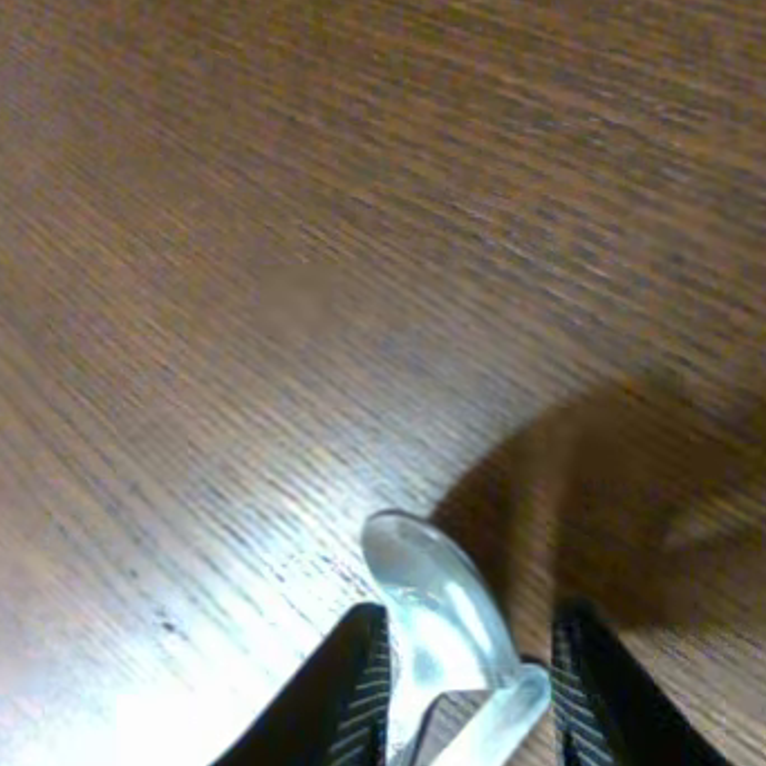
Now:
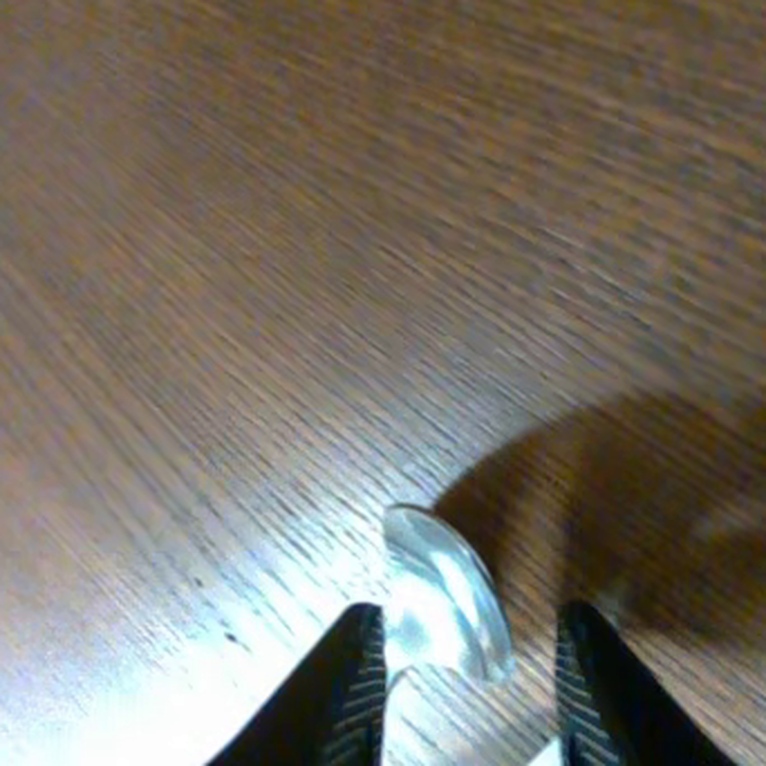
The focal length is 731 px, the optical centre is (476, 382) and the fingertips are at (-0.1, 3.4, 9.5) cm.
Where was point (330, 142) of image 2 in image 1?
[246, 124]
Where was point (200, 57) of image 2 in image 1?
[113, 40]
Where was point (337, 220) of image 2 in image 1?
[256, 202]
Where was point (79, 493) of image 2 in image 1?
[9, 491]
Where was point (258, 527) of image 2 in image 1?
[194, 515]
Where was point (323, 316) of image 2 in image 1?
[247, 300]
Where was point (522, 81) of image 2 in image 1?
[429, 60]
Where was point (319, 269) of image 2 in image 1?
[241, 253]
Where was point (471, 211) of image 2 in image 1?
[386, 189]
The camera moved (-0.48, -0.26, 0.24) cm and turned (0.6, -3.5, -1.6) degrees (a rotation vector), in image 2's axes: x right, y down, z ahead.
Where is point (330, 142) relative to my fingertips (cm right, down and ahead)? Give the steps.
Same point in image 1: (246, 124)
Lens distortion: small
With the camera's turn undone = (246, 124) rotated by (-0.6, 3.5, 1.6) degrees = (302, 131)
Disparity in x = 302 - 330 = -28 px
Pixels from centre = 302 - 476 = -174 px
Depth = (focal length * move right - pixels from centre * move ahead) / disparity = (731 * (-0.48) - (-174) * 0.24) / (-28) = (-350.88 - (-41.76)) / (-28) = -309.12 / (-28) = 11.0 cm
Right of the camera = (x - centre x) * depth / focal length = (330 - 476) * 11.0 / 731 = -2.2 cm
Down from the camera = (y - centre y) * depth / focal length = (142 - 382) * 11.0 / 731 = -3.6 cm
From the fingertips = (right, down, depth) - fingertips = (-2.2, -3.6, 11.0) - (-0.1, 3.4, 9.5) = (-2.1, -7.0, 1.5) cm
Would the fingertips close on that exact spot? no
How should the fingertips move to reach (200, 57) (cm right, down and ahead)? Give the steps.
Same point in image 1: (113, 40)
Lens distortion: small
With the camera's turn undone = (113, 40) rotated by (-0.6, 3.5, 1.6) degrees = (178, 49)
Disparity in x = 178 - 200 = -22 px
Pixels from centre = 178 - 476 = -298 px
Depth = (focal length * move right - pixels from centre * move ahead) / disparity = (731 * (-0.48) - (-298) * 0.24) / (-22) = (-350.88 - (-71.52)) / (-22) = -279.36 / (-22) = 12.7 cm
Right of the camera = (x - centre x) * depth / focal length = (200 - 476) * 12.7 / 731 = -4.8 cm
Down from the camera = (y - centre y) * depth / focal length = (57 - 382) * 12.7 / 731 = -5.6 cm
From the fingertips = (right, down, depth) - fingertips = (-4.8, -5.6, 12.7) - (-0.1, 3.4, 9.5) = (-4.7, -9.0, 3.2) cm
Would the fingertips close on that exact spot? no
